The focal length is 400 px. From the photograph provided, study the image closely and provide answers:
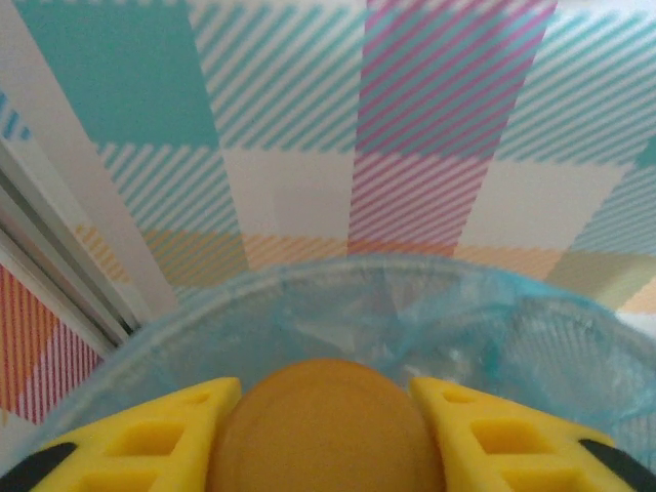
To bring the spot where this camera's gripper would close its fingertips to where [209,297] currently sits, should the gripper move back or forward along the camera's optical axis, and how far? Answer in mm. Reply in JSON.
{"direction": "forward", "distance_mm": 66}

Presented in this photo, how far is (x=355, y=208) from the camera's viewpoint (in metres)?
0.298

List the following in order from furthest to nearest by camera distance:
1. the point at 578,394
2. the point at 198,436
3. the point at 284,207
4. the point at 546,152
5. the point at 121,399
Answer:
the point at 284,207, the point at 546,152, the point at 578,394, the point at 121,399, the point at 198,436

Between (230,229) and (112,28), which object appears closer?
(112,28)

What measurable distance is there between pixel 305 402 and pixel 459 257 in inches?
11.22

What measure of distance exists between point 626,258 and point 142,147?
0.378m

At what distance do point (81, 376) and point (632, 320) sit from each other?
0.567 meters

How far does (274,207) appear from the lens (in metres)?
0.304

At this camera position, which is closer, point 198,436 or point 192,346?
point 198,436

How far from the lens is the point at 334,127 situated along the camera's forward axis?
0.801ft

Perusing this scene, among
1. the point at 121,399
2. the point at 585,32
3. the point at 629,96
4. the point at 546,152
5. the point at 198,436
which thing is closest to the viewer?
the point at 198,436

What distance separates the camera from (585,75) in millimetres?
208

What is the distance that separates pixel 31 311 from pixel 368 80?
338 mm

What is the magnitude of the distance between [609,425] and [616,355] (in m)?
0.032

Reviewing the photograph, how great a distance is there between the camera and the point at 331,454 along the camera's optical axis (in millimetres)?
72

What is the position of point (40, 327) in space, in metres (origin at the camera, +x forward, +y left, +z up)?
(0.358, 0.253, -0.072)

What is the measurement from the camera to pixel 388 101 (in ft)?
0.748

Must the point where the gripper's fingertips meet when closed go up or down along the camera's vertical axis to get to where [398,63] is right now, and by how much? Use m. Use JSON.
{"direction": "up", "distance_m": 0.132}

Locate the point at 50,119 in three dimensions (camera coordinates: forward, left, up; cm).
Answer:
(25.2, 17.2, 8.1)

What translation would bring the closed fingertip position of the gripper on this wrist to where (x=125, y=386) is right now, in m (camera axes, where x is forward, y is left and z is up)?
(0.049, 0.071, -0.014)

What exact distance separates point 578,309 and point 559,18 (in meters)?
0.136

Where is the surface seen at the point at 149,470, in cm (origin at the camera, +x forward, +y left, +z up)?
(5.6, 2.4, -3.1)

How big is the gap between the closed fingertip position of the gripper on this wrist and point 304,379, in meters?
0.016

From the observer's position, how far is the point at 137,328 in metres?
0.473

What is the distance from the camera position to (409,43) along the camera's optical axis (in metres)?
0.202

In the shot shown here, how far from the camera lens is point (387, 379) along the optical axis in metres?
0.082

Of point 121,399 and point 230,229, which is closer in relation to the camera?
point 121,399
